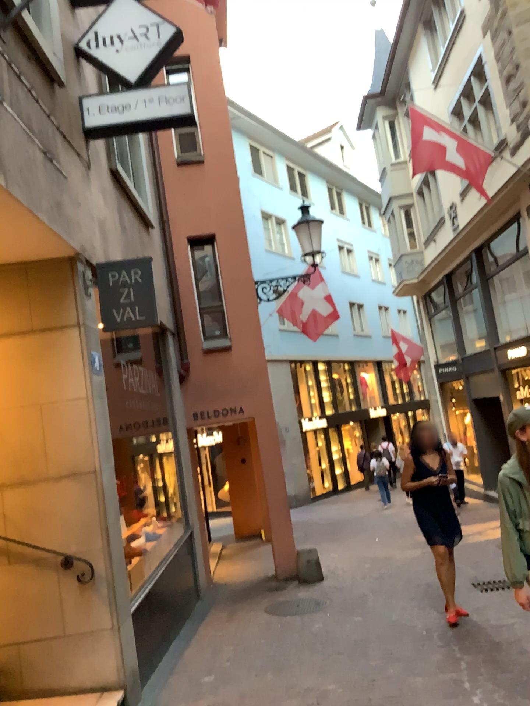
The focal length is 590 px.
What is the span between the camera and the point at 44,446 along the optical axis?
396 cm

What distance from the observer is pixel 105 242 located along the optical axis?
444 centimetres

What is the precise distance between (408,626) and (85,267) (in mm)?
3750

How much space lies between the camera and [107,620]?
12.5 ft

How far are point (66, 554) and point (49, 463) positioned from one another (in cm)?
60

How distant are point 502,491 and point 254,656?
8.71ft

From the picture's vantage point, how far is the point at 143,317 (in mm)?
4207

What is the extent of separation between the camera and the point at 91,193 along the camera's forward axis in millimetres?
4441

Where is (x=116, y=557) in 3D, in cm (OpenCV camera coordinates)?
(-97, 139, 389)

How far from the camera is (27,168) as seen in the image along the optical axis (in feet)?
10.6

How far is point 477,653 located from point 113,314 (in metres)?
3.47

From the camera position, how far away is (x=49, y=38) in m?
3.95

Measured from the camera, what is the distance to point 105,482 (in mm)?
3951

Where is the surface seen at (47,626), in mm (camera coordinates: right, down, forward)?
(-1391, 1802, 3795)

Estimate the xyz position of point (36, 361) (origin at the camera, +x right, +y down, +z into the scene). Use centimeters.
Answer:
(-155, 11, 402)

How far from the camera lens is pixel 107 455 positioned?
4078 millimetres
